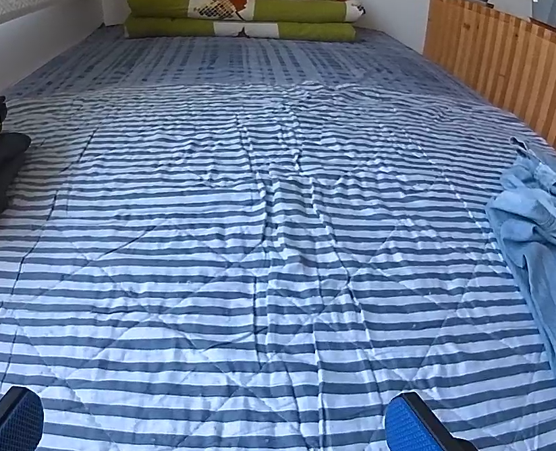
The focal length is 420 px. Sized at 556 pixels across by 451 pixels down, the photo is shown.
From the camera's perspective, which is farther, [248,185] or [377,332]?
[248,185]

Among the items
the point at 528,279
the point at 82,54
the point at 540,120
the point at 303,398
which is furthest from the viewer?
the point at 82,54

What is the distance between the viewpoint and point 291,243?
0.502 m

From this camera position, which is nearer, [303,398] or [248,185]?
[303,398]

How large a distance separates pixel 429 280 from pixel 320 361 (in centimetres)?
18.9

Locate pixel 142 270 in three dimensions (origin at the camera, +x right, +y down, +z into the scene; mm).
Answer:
(-151, 50, 444)

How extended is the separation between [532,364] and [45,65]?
5.488 ft

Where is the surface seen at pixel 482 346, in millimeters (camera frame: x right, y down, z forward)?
(223, 123, 392)

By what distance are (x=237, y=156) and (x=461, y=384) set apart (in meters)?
0.492

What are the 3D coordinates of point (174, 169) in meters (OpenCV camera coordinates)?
(-0.163, -0.091, 0.640)

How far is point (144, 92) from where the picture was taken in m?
0.977

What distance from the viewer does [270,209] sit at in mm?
560

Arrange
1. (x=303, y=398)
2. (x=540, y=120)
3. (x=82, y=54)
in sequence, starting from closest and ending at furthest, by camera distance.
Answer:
1. (x=303, y=398)
2. (x=540, y=120)
3. (x=82, y=54)

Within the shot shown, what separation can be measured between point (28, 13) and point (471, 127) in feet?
4.757

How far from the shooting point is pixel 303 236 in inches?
20.30

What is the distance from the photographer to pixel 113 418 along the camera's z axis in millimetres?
295

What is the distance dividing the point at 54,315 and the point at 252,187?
32.6 cm

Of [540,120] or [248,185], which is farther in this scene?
[540,120]

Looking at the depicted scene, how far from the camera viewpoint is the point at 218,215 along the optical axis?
0.542 metres

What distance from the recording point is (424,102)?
3.494ft

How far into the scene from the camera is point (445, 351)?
383 millimetres

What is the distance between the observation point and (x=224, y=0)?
65.22 inches

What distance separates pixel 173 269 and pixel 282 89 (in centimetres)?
71.9
